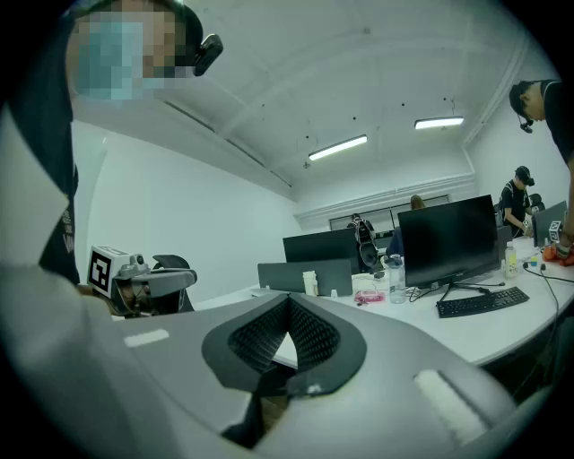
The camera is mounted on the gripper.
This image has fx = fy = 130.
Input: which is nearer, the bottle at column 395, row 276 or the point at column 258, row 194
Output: Pretty sure it's the bottle at column 395, row 276.
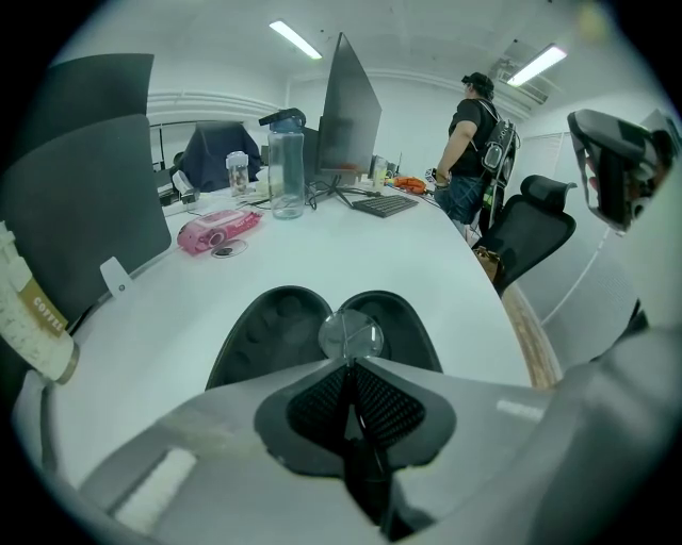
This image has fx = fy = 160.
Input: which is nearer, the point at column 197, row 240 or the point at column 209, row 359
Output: Pretty sure it's the point at column 209, row 359.
